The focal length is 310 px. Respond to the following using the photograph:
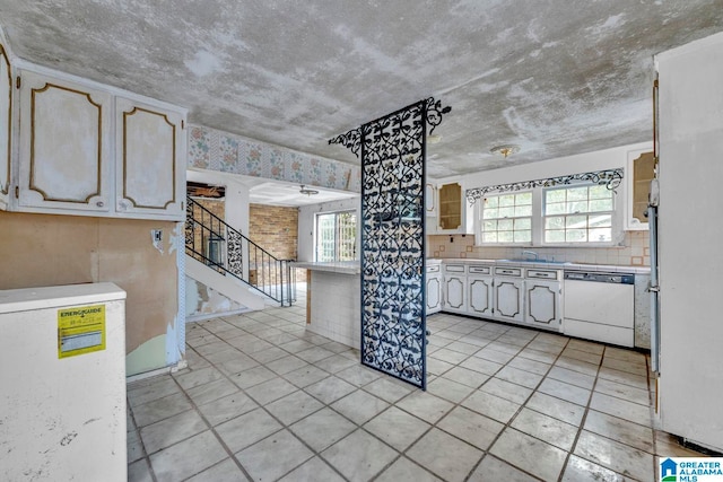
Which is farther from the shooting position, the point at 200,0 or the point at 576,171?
the point at 576,171

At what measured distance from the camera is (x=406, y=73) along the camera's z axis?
2.17 meters

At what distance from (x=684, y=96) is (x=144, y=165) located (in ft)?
12.1

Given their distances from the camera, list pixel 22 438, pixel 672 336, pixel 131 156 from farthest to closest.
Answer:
1. pixel 131 156
2. pixel 672 336
3. pixel 22 438

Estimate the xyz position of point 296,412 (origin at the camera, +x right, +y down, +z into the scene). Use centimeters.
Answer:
(-44, 117, 209)

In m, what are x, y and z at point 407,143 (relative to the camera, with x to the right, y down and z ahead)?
(0.40, -0.84, 2.64)

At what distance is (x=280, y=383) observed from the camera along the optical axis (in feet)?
8.24

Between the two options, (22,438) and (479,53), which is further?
(479,53)

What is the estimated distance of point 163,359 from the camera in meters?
2.73

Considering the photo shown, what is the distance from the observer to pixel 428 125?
320 cm

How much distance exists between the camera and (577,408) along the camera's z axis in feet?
7.13

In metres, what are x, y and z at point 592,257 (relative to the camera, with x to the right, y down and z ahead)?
(3.07, 0.23, 4.07)

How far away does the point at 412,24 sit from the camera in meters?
1.68

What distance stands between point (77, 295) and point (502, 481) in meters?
2.18

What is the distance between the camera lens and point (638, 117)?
293cm

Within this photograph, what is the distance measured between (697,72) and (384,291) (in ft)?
8.04

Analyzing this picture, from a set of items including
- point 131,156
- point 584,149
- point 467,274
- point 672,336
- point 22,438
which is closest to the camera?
point 22,438

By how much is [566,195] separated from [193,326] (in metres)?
5.47

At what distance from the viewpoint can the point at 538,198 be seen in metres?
4.52

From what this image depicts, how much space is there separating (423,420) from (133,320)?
8.07ft

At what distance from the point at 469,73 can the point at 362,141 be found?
1.17m

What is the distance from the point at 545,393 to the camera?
238cm

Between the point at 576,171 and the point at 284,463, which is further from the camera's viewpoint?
the point at 576,171
